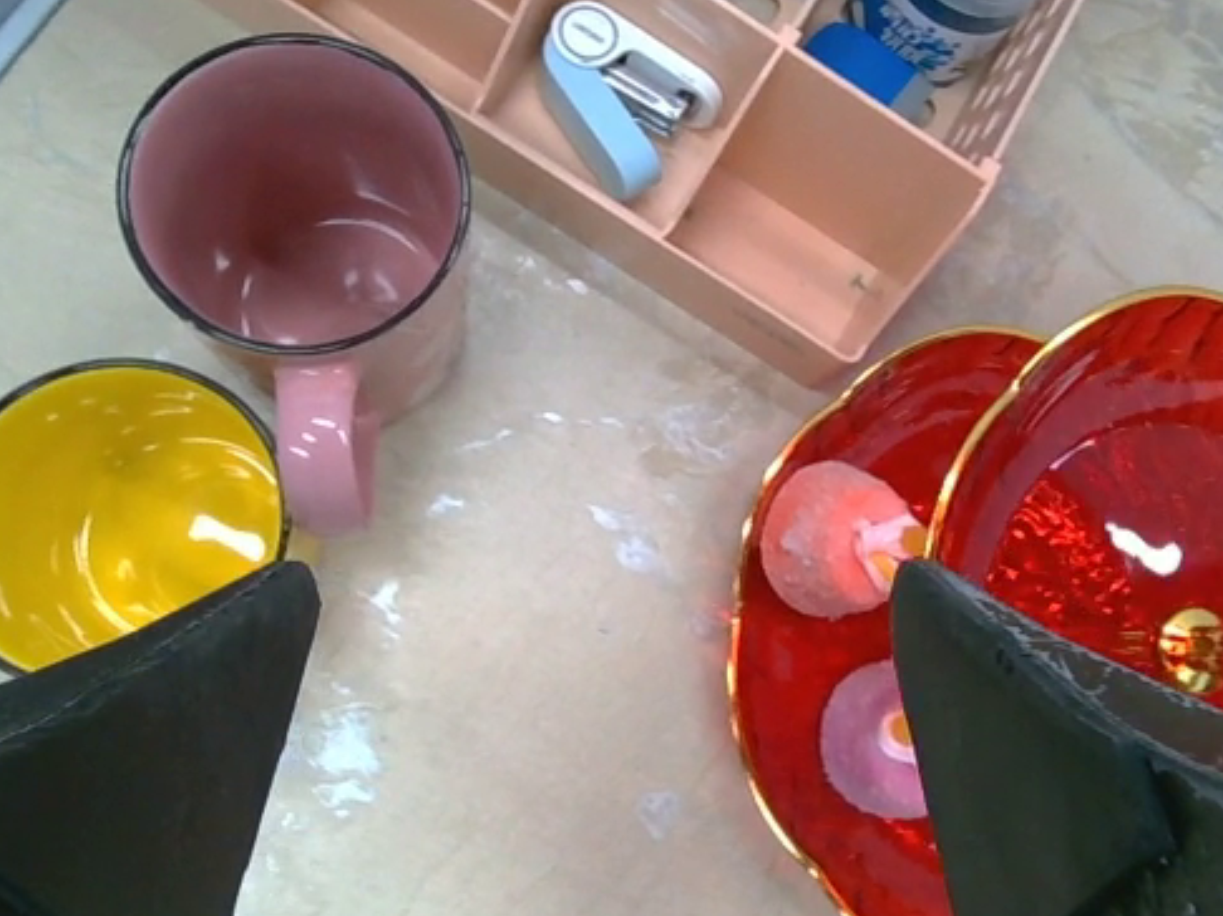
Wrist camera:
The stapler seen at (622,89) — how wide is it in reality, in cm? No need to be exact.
About 5 cm across.
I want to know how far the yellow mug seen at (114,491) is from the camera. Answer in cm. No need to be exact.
32 cm, roughly.
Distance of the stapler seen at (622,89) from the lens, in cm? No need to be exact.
About 35 cm.
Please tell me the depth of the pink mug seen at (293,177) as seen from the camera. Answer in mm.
I'd estimate 312 mm.
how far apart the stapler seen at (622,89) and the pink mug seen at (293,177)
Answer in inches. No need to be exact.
I get 5 in.
